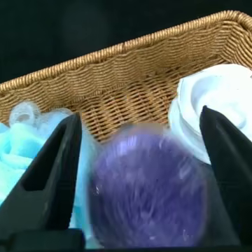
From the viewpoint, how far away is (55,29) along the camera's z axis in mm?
343

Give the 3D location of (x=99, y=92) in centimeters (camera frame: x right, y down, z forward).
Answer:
(-3.2, -4.1, 27.2)

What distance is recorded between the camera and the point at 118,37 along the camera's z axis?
1.055 feet

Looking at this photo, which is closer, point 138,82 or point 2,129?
point 2,129

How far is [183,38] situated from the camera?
243 mm

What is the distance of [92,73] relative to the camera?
9.54 inches

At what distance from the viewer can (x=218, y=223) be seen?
182 mm

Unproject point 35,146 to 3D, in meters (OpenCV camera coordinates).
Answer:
(-0.059, 0.013, 0.146)

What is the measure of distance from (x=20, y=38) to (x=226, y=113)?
311 millimetres

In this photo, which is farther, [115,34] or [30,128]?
[115,34]

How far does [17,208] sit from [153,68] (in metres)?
0.230

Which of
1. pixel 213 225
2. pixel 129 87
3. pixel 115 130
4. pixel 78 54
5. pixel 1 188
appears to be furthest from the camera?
pixel 78 54

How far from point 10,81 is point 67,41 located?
0.136 meters

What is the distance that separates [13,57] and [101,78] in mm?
162

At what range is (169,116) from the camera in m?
0.234

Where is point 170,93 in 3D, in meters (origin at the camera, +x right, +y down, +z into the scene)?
(0.053, -0.039, 0.269)

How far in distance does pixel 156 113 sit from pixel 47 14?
9.90 inches

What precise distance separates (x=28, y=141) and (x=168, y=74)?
19.2 cm

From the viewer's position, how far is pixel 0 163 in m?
0.137

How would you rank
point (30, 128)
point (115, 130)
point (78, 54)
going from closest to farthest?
point (30, 128)
point (115, 130)
point (78, 54)

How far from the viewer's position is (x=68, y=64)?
22.4 centimetres

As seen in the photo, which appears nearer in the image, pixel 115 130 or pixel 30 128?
pixel 30 128

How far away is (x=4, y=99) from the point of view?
0.752 feet
